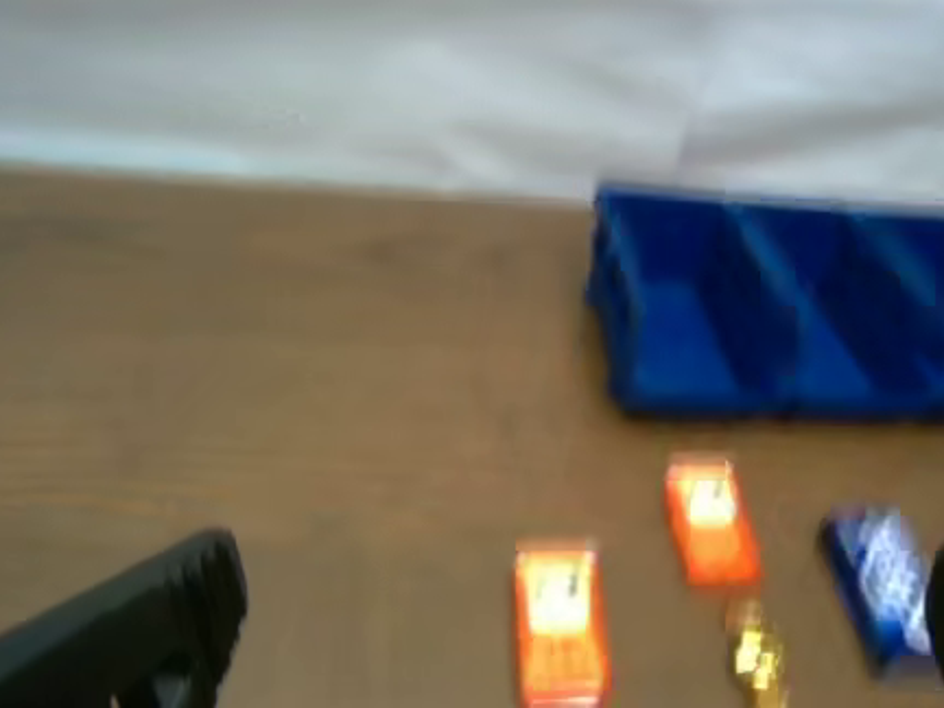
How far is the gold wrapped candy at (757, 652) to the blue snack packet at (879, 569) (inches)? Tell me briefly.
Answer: ~2.9 in
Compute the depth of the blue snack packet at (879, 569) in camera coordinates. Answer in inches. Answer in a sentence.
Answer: I'd say 13.4 in.
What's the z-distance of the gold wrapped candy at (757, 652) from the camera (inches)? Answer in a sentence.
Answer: That's 12.6 in.
